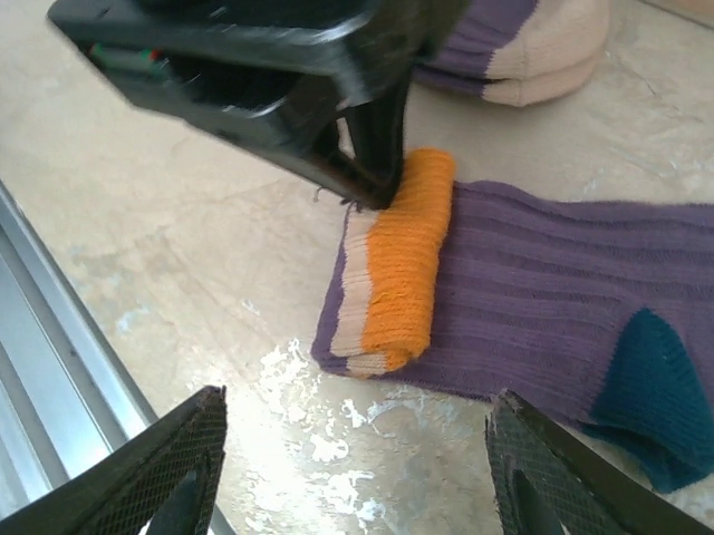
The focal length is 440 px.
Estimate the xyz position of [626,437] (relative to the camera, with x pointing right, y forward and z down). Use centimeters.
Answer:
(8.2, 13.2, 5.2)

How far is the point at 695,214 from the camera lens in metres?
0.161

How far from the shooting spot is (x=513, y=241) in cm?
17.3

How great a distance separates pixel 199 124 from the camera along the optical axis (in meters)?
0.111

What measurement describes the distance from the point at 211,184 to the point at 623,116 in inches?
7.38

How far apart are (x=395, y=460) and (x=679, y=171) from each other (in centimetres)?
15.3

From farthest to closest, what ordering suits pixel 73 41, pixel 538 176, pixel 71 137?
pixel 71 137 > pixel 538 176 > pixel 73 41

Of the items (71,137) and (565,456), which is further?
(71,137)

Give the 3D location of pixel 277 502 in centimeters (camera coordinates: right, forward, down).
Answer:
(-2.9, 16.1, 8.8)

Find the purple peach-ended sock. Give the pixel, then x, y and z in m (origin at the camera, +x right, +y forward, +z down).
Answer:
(524, 49), at (0.067, 0.170, -0.084)

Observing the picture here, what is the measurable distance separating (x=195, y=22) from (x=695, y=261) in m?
0.174

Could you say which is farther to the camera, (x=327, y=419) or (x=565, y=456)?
(x=327, y=419)

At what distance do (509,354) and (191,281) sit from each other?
0.141 m

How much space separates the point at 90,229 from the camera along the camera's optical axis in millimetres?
228

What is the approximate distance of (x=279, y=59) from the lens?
7.1cm

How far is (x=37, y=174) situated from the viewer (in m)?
0.252

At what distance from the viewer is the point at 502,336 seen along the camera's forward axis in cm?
16.1

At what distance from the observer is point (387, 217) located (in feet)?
0.510
